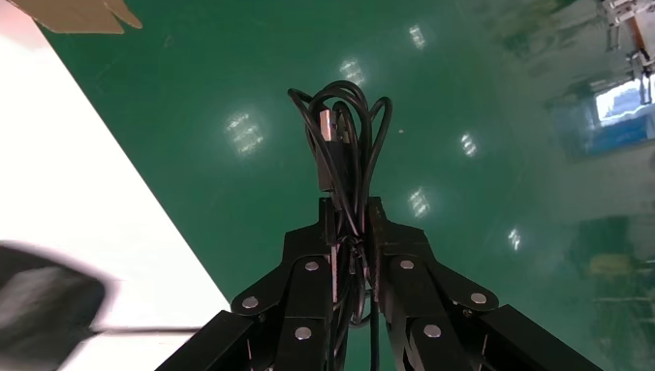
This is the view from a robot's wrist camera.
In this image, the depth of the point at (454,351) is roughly 0.081 m.
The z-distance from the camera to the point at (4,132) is 0.356 m.
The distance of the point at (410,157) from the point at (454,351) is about 1.127 m.
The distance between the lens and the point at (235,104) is 0.711 m.
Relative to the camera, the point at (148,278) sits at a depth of 0.411 m.
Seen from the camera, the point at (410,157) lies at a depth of 1.184 m.
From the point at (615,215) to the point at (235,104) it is 2.330 m.
